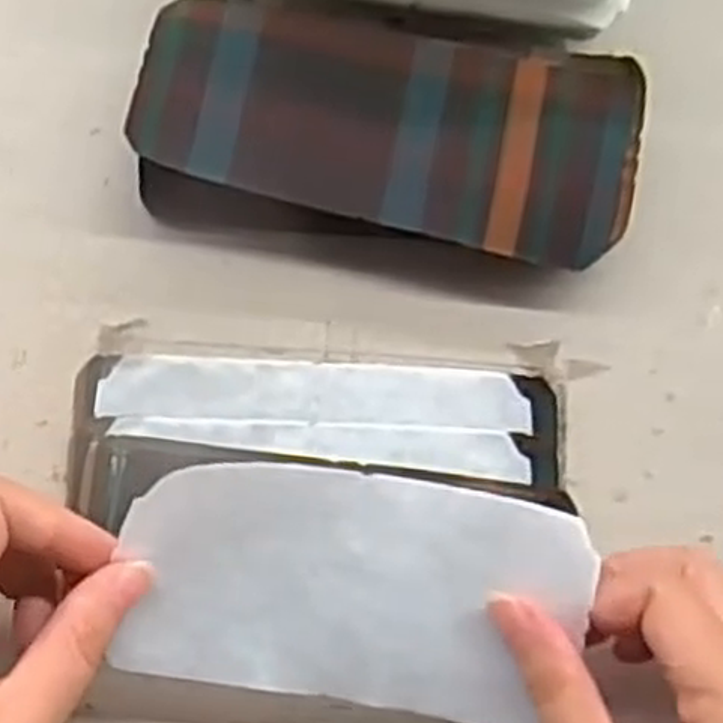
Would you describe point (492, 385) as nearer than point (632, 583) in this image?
No

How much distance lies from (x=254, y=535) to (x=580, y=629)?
101 mm

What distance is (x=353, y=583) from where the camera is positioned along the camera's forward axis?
341 mm

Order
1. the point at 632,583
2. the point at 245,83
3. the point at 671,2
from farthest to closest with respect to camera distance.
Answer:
the point at 671,2
the point at 245,83
the point at 632,583

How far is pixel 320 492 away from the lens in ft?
1.103

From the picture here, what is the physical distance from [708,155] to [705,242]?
0.035 metres

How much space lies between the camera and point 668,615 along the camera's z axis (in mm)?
326

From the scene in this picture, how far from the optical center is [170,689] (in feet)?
1.178

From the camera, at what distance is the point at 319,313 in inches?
15.62

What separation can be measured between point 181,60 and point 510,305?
5.73 inches

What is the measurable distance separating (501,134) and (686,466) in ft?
0.436

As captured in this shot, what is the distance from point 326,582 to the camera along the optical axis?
13.32 inches

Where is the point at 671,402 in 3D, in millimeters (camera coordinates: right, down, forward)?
(108, 15, 409)

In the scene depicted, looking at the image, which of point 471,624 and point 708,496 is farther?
point 708,496

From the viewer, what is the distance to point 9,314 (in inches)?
14.83

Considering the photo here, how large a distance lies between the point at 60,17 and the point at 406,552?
23.6 centimetres

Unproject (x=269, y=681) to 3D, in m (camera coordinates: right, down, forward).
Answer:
(-0.028, 0.098, 0.336)

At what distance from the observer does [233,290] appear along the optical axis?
39.5cm

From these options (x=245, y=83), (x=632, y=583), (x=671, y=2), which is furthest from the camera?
(x=671, y=2)

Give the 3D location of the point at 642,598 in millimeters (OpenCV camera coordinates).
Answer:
(80, 69, 332)

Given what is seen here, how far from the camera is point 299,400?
38.6cm

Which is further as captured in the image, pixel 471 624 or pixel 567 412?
pixel 567 412

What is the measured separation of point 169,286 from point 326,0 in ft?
0.385
